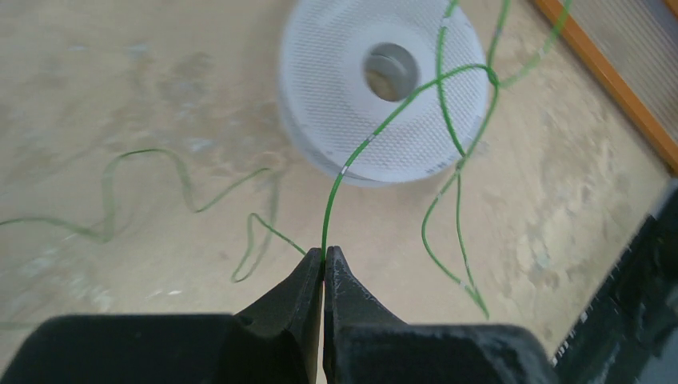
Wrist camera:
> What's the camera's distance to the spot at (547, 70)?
~0.435 m
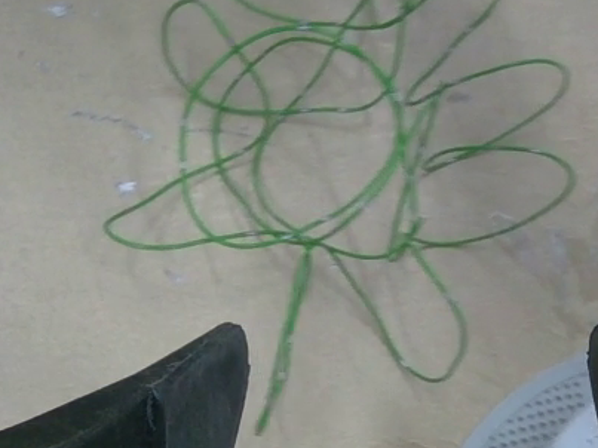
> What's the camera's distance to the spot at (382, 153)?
~0.266 m
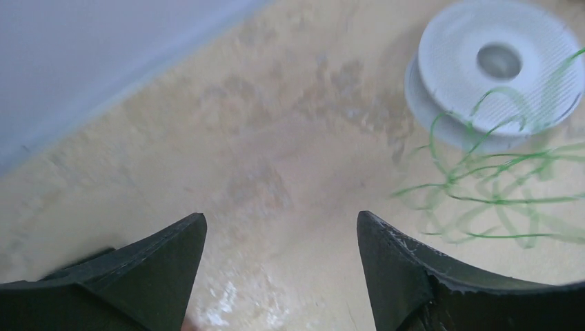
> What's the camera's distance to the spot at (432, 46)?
~0.377 m
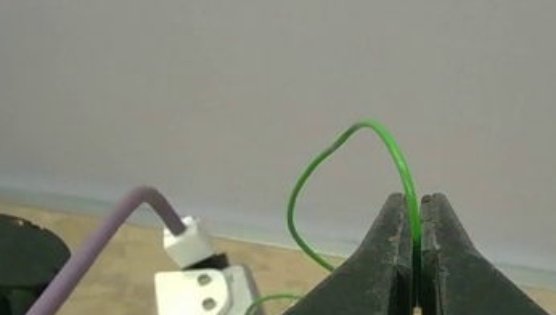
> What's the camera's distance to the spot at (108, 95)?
~0.780 m
